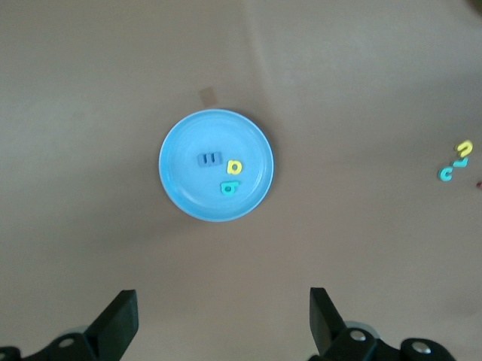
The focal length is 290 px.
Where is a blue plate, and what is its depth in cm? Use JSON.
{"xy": [216, 165], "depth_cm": 51.9}
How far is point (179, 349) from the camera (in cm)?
63.2
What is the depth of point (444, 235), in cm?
58.1
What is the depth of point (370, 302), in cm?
61.7
